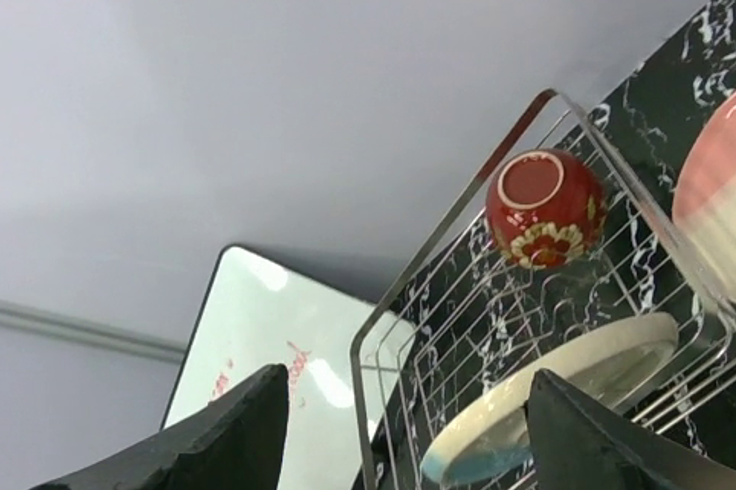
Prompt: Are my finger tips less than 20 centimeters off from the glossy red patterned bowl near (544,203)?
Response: No

